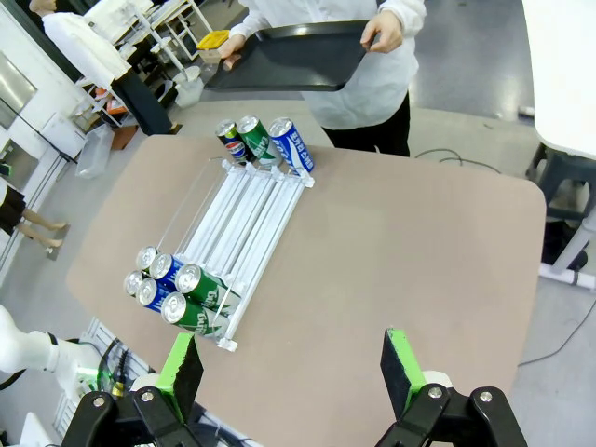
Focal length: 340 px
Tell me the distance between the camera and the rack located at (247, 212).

About 0.73 m

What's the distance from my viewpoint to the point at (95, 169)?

About 2.73 m

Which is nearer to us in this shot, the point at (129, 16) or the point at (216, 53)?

The point at (129, 16)

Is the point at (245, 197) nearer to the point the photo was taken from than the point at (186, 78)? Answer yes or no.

Yes

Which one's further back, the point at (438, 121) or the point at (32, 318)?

The point at (32, 318)

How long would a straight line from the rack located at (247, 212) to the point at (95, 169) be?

About 2.73 m

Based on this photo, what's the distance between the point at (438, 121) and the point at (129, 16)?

About 2.68 m

